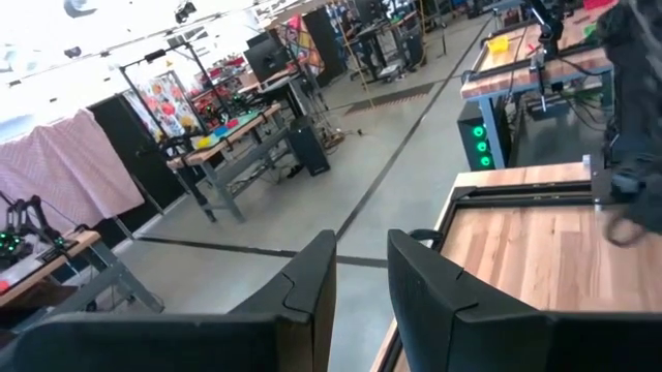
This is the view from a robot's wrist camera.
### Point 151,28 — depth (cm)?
493.3 centimetres

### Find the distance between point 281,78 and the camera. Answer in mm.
4463 millimetres

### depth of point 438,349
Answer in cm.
6.9 centimetres

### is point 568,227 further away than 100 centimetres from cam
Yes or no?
no

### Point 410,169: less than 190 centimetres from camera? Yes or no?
no

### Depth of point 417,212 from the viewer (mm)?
2510 millimetres

